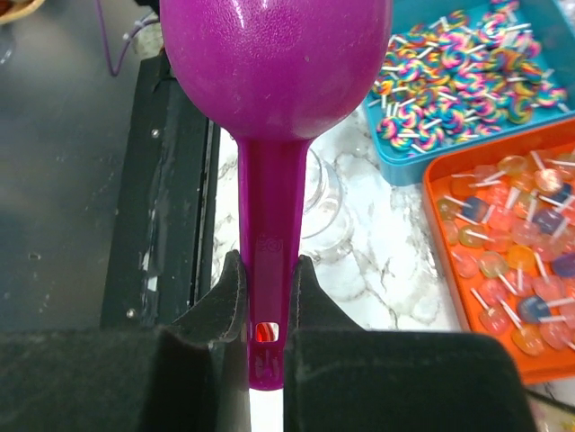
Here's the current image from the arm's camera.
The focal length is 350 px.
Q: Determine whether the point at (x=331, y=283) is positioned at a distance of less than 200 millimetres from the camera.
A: No.
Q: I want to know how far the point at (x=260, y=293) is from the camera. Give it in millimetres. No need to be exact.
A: 129
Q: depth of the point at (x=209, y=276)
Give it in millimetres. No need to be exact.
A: 404
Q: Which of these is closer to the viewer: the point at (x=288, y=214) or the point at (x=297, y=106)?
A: point at (x=297, y=106)
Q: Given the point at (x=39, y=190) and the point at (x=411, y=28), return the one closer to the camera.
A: point at (x=411, y=28)
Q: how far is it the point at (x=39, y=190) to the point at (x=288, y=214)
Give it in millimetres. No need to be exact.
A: 561
